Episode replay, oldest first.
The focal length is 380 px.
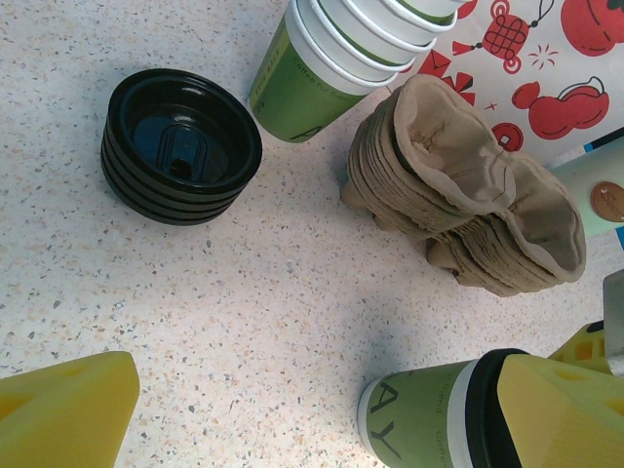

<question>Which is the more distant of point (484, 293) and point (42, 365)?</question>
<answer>Point (484, 293).</answer>
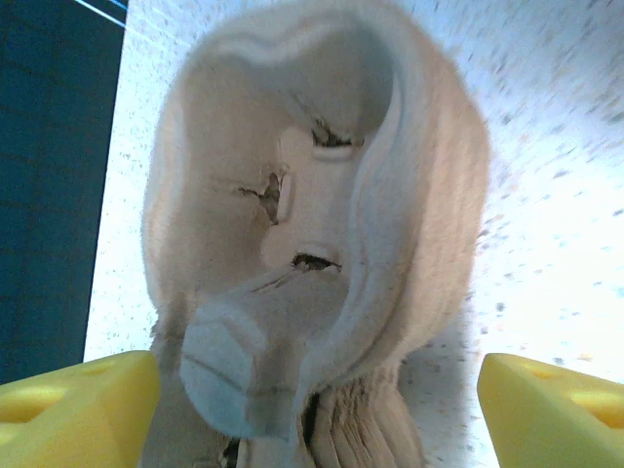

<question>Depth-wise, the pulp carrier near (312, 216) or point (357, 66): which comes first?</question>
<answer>Point (357, 66).</answer>
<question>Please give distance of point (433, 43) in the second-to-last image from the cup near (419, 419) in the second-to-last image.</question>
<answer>0.222 m.</answer>
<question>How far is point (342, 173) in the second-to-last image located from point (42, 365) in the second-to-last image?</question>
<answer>0.264 m.</answer>
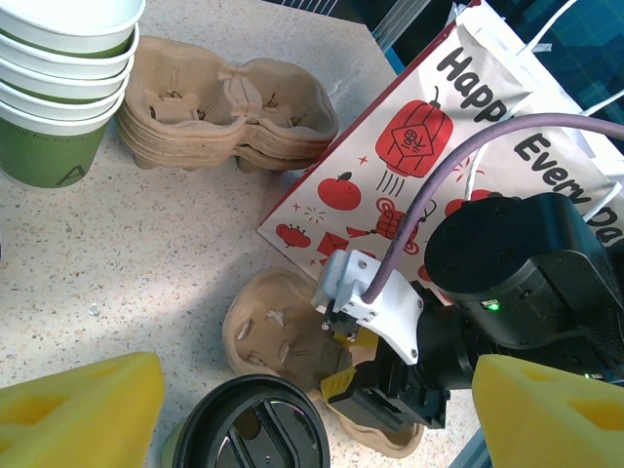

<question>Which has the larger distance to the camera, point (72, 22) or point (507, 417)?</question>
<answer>Point (72, 22).</answer>
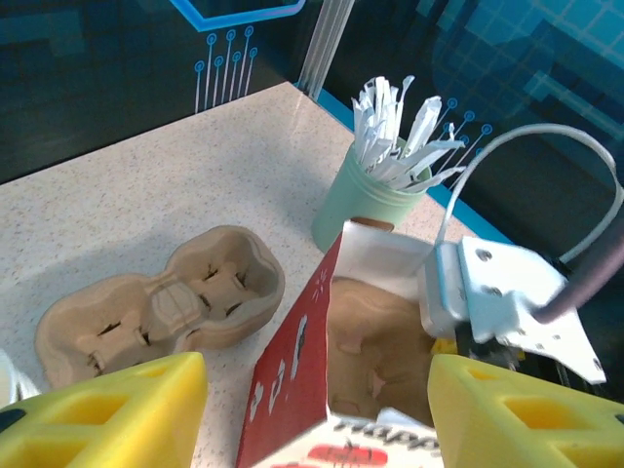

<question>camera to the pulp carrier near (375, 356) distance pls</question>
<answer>0.288 m.</answer>
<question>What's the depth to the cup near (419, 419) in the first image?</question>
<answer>0.219 m.</answer>
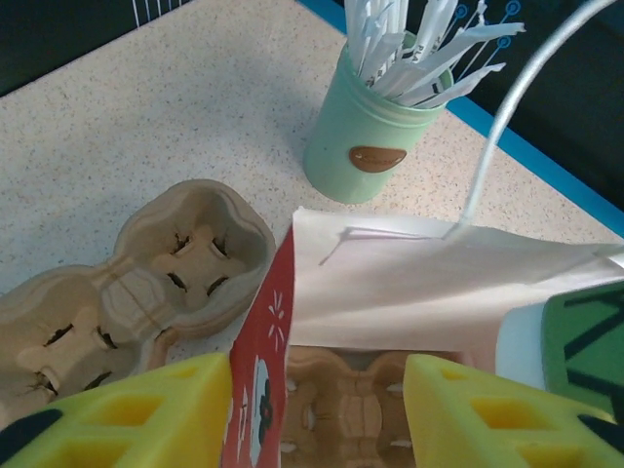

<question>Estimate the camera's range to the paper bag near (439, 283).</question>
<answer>0.175 m.</answer>
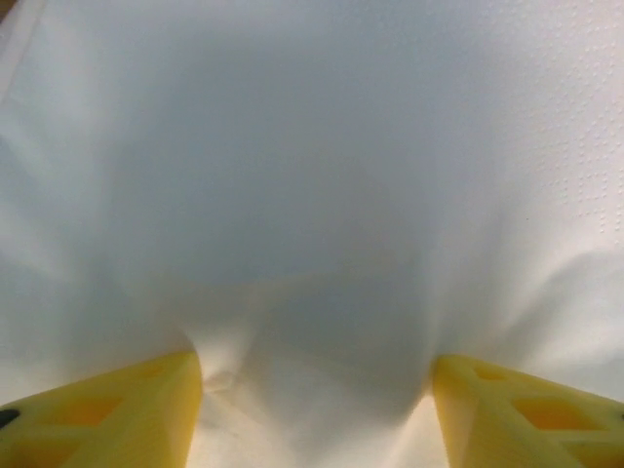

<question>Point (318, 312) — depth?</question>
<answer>0.085 m.</answer>
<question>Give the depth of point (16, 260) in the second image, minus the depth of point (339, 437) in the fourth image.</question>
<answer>0.122 m.</answer>
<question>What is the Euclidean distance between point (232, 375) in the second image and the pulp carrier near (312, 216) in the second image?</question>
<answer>0.064 m.</answer>
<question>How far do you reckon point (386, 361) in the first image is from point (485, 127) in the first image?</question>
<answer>0.210 m.</answer>
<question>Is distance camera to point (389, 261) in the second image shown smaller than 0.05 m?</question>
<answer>No.</answer>
